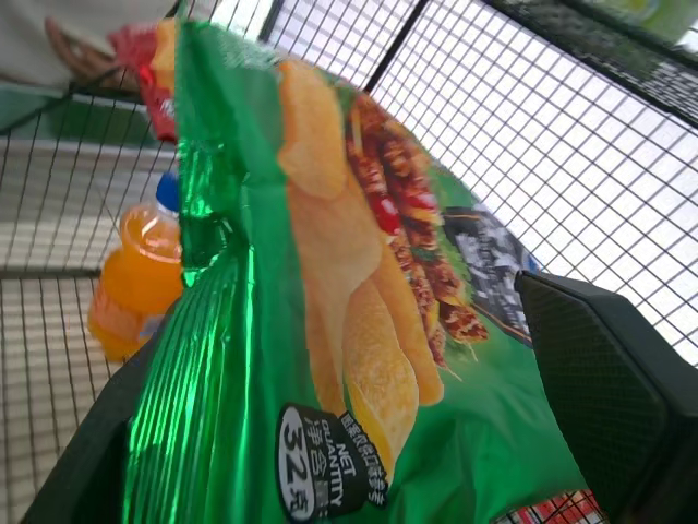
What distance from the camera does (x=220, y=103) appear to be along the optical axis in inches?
3.65

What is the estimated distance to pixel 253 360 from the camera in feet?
0.213

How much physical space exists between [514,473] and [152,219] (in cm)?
24.9

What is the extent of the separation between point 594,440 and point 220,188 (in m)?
0.078

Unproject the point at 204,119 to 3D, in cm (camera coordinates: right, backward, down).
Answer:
(-2.9, -8.8, -2.9)

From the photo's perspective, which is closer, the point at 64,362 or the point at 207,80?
the point at 207,80

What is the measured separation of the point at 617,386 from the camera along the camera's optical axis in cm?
6.6

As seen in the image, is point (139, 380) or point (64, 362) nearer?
point (139, 380)

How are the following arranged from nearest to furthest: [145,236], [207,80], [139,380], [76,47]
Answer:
[139,380] → [207,80] → [145,236] → [76,47]

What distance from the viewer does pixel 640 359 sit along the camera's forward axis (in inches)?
2.49

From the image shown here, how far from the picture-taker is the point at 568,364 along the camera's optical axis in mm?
78

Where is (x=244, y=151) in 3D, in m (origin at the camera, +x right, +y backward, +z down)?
(-0.020, -0.088, -0.022)

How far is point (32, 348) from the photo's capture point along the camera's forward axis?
1.016ft

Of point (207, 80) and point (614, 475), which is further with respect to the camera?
point (207, 80)

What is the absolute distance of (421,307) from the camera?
12.0cm

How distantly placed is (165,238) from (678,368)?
10.56 inches

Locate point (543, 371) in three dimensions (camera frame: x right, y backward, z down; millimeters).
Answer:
(41, -89, 23)

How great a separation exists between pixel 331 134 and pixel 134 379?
8.6 centimetres

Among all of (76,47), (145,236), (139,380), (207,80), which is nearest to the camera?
(139,380)

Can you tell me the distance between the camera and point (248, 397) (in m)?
0.063

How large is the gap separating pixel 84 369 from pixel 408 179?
296mm

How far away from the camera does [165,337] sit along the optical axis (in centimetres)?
6.6

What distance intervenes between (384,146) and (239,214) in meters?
0.083
